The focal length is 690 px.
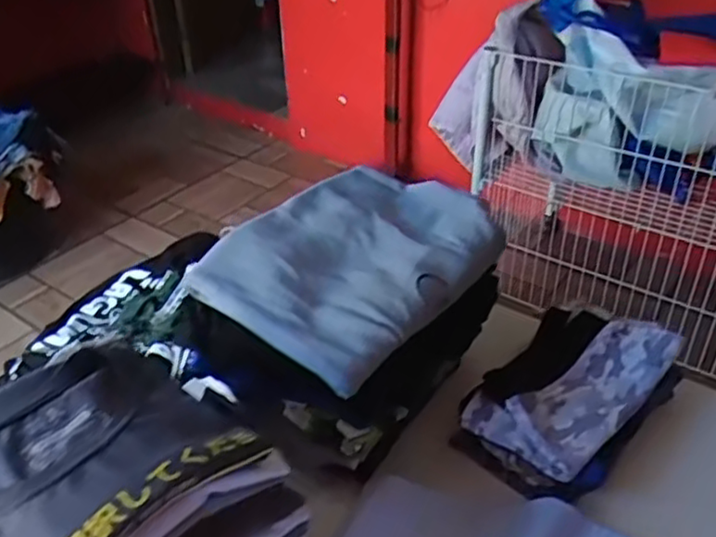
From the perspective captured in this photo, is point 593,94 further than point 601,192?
No

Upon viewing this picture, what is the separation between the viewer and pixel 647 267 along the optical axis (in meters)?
1.665

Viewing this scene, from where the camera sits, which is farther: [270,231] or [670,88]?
[670,88]

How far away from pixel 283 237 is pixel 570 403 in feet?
1.128

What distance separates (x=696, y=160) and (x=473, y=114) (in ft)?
1.697

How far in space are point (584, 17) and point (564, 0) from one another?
0.388 feet

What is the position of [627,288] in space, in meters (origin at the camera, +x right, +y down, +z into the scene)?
(0.665, 0.049, 1.706)

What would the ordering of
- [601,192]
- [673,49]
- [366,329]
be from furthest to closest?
[601,192] > [673,49] > [366,329]

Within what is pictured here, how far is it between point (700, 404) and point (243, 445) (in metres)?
0.553

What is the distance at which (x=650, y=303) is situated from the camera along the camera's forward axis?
172.9cm

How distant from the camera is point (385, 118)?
7.994ft

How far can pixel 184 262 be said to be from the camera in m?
1.206

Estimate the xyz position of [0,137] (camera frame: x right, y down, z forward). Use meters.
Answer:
(-1.096, -0.402, 2.095)

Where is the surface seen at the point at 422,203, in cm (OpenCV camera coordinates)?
(7.3, -7.4, 77.9)

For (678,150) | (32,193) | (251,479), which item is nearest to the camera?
(251,479)

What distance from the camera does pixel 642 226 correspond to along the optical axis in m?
1.700

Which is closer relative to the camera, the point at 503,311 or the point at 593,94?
the point at 503,311

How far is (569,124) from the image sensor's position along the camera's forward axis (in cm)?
156.7

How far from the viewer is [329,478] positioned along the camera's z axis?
27.48 inches

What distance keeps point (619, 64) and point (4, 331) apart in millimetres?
1854

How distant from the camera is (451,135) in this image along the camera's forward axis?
6.175 feet

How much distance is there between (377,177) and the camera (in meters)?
0.829

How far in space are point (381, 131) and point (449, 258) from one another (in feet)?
5.928
